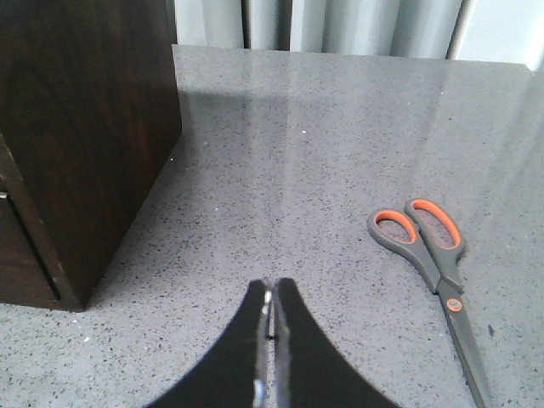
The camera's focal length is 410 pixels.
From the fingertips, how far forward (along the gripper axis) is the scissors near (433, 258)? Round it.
Around 20 centimeters to go.
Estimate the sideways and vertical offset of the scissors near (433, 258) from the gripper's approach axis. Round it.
Shift 13 centimeters right and 10 centimeters down.
